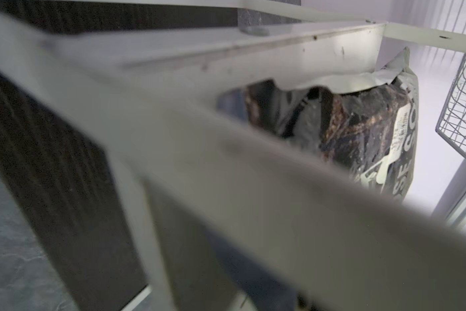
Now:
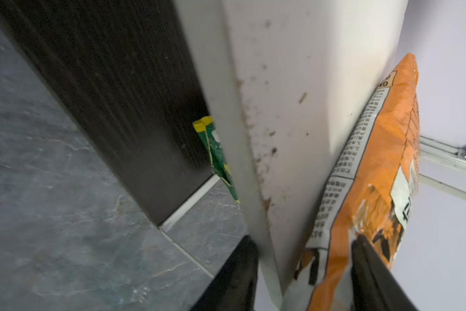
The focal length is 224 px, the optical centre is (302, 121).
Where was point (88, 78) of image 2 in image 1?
[62, 194]
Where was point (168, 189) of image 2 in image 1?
[116, 288]
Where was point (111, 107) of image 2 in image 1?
[77, 216]
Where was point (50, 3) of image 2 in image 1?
[46, 138]
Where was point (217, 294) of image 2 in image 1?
on the gripper
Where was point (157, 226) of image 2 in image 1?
out of view
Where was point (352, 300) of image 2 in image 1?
moved
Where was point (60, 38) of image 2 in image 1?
[46, 164]
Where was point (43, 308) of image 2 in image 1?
out of view
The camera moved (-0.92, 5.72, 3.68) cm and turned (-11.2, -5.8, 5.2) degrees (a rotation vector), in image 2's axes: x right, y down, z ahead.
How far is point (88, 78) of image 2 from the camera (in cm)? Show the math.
Same point in image 1: (62, 194)
Lens distortion: small, but non-square pixels can throw off triangulation
Depth ~ 15.2 cm
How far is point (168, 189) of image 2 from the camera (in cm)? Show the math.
Same point in image 1: (116, 288)
Lens distortion: small, but non-square pixels can throw off triangulation
Depth ~ 23.3 cm
